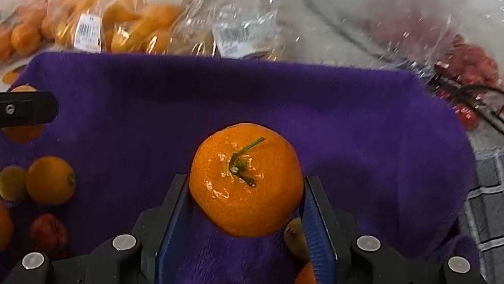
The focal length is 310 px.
Taking min over x of the image's centre point and the purple towel at (388, 149), which would be picked, the object or the centre?
the centre
Would cropping away the left half of the photo leave the part of the purple towel at (388, 149) in it?
yes
